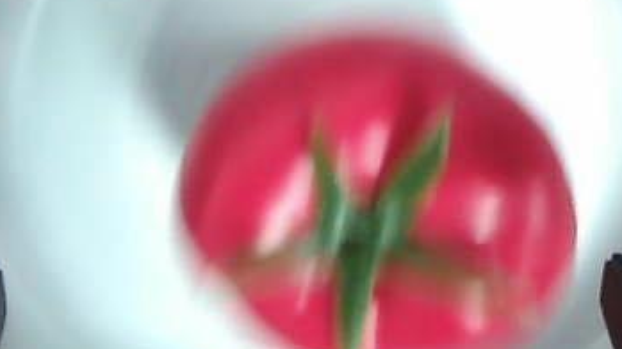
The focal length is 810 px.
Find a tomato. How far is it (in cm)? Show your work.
Position in the image: (378, 202)
Edge pixels: (245, 68), (519, 341)
Size in the image = sqrt((519 - 245)^2 + (341 - 68)^2) = 387 px
True size ≈ 7.9 cm
Depth = focal length * true size / size in the image = 810 * 7.9 / 387 = 16.5 cm
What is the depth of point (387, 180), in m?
0.15
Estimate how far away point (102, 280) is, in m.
0.21
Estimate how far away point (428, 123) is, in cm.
15.3
